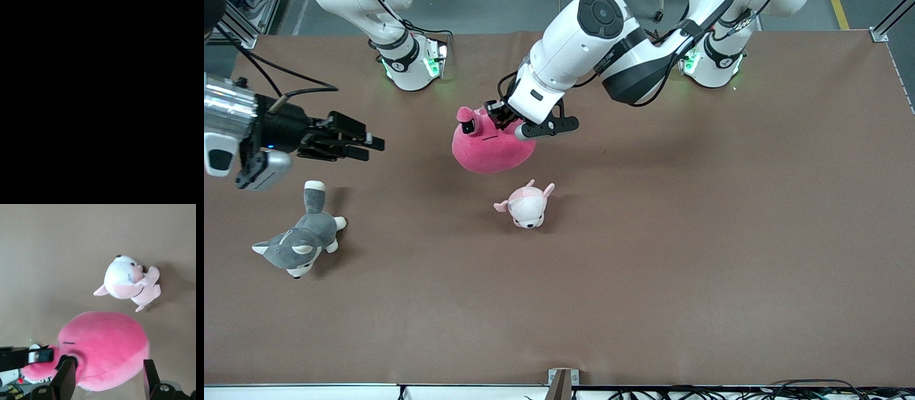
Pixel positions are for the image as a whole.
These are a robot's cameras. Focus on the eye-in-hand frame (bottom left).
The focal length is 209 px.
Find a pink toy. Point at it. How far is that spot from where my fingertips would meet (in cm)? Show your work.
Where the fingertips would meet: at (108, 369), depth ≈ 16.4 cm
Pink toy: at (108, 347), depth ≈ 23.7 cm
Ahead = object depth - fingertip depth = 23.7 - 16.4 = 7.3 cm
Right of the fingertips ≈ -0.5 cm
Down from the fingertips ≈ 0.1 cm
Total distance = sqrt(ahead^2 + right^2 + down^2) = sqrt(7.3^2 + (-0.5)^2 + 0.1^2) = 7.3 cm
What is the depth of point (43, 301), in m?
1.02
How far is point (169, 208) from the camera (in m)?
0.57
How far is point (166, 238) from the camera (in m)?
0.59
